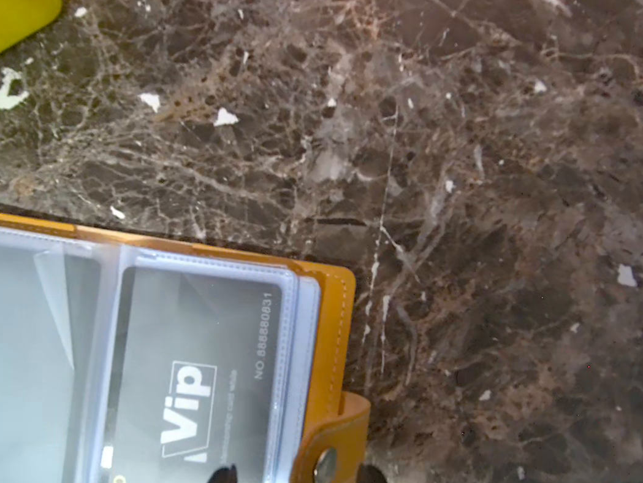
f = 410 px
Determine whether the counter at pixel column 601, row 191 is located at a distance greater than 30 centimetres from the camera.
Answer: Nope
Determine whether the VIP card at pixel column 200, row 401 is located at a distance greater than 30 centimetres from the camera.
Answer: Nope
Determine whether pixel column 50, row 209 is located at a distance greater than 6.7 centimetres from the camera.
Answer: Yep
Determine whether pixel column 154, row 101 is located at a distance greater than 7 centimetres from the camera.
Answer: Yep
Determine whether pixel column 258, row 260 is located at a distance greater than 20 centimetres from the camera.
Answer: Nope
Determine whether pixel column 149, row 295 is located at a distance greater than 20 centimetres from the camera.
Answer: Nope
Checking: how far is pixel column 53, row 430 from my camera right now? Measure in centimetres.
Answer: Approximately 13.2 centimetres
